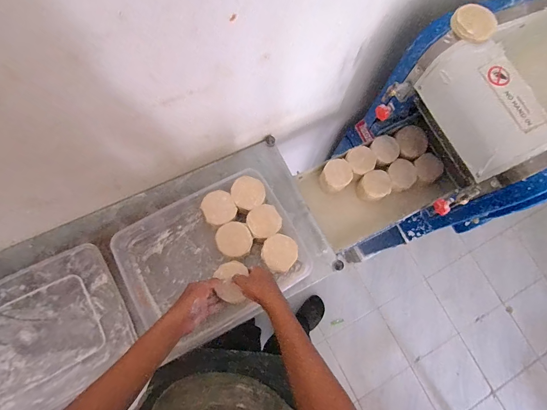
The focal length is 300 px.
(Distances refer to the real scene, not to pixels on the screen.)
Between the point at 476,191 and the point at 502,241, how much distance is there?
129.7 centimetres

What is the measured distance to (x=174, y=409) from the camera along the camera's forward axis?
42.7 centimetres

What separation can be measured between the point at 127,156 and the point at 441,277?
150.2 centimetres

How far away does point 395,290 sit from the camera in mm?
1450

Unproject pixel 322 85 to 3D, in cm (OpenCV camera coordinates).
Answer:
(11.6, -27.8, 69.3)

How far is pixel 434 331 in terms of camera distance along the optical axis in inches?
55.62

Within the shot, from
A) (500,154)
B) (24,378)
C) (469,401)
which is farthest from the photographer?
(469,401)

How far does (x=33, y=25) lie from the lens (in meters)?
0.34

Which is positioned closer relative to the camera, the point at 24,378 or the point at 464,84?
the point at 464,84

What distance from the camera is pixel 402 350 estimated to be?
1.38 meters

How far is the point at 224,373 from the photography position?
0.54 metres

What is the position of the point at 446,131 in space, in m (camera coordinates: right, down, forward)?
(0.345, -0.145, 0.576)

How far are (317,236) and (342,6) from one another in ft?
1.53

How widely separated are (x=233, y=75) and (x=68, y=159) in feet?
1.05

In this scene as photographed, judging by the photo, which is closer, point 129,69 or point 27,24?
point 27,24

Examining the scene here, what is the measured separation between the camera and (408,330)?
144.4 centimetres

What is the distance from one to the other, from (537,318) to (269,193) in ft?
5.39

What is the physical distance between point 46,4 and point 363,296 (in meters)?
1.48

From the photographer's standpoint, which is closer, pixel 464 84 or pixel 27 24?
pixel 27 24

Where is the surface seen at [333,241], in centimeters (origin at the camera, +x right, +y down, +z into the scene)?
(18.0, 11.2, 87.5)

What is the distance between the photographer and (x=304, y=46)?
0.55 meters

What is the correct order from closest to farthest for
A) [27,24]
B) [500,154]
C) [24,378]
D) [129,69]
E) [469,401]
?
[27,24] < [129,69] < [500,154] < [24,378] < [469,401]

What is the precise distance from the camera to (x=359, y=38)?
59.9 cm
